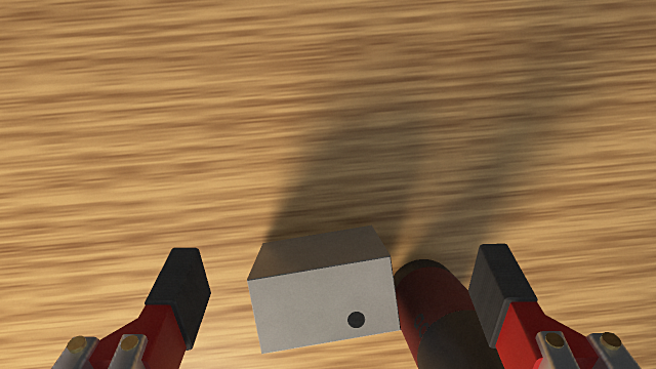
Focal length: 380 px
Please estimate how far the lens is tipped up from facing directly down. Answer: 8°
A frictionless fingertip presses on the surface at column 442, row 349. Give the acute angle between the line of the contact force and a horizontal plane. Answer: 23°
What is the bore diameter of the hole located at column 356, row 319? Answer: 1 cm
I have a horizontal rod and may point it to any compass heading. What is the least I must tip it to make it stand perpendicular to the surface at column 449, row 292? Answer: 0°
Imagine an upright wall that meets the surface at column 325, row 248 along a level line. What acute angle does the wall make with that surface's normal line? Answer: 90°
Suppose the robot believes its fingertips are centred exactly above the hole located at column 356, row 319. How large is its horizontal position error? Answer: 5 cm
